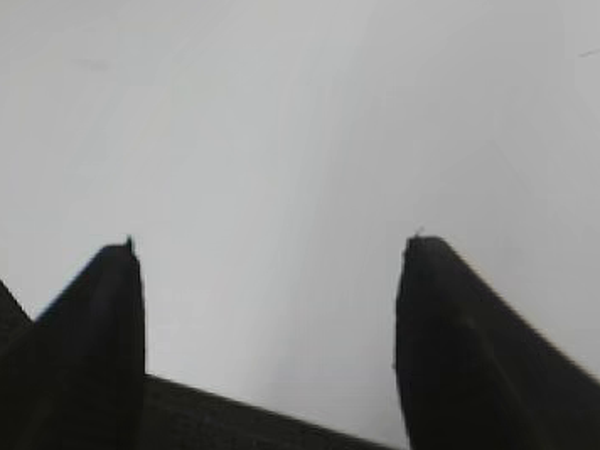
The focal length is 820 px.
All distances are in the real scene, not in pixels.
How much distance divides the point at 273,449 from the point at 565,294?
76.3cm

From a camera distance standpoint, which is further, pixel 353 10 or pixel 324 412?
pixel 353 10

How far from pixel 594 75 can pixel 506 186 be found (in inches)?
2.45

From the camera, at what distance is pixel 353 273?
31.4 cm

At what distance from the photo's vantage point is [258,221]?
12.57 inches

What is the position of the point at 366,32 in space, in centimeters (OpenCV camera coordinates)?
(2.8, -8.1, 34.2)

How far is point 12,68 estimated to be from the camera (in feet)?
1.103

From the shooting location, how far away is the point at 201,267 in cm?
31.4

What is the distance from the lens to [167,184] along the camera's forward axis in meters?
0.323

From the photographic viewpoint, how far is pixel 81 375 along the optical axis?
87mm

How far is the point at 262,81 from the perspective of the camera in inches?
13.21

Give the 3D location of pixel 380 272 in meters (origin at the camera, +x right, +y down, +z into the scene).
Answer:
(0.030, 0.017, 0.314)

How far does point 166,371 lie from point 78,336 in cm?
21.8

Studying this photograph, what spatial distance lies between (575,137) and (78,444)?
0.283 m

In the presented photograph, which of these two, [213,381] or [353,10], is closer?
[213,381]

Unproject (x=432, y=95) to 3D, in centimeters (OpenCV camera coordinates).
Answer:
(5.4, -5.3, 33.4)

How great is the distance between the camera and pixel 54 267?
0.313 m

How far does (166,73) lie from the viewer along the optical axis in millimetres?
336

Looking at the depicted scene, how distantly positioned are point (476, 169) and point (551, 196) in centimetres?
3.0

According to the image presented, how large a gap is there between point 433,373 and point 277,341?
20.6cm
